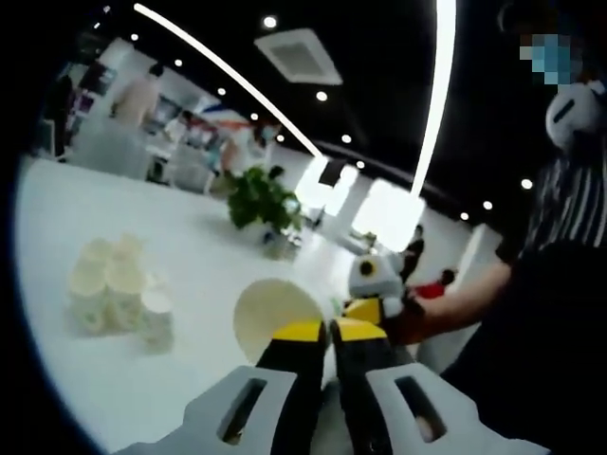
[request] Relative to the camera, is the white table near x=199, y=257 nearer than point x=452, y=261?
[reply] Yes
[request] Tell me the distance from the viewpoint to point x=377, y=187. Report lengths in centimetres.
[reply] 553 centimetres
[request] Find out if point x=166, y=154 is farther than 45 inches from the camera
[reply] Yes
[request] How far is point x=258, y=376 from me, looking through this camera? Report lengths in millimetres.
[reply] 57 millimetres
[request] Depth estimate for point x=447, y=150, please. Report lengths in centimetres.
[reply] 283 centimetres
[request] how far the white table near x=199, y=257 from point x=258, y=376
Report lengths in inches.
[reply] 22 inches
